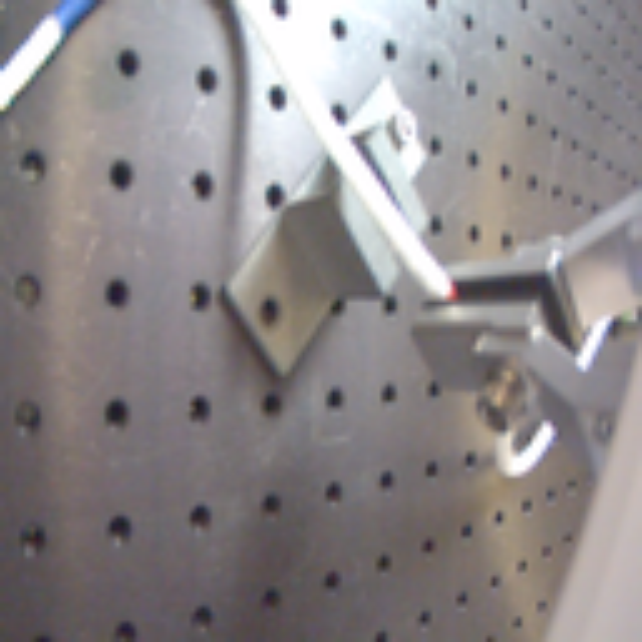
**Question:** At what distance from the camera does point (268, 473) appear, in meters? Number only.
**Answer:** 0.163

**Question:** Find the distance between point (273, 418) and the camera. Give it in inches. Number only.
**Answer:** 6.5

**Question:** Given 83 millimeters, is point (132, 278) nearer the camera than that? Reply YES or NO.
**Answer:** NO

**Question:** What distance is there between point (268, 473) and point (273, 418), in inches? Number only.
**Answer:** 0.5

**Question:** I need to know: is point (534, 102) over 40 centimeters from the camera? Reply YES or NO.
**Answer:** NO

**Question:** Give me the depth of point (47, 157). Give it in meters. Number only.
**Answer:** 0.122

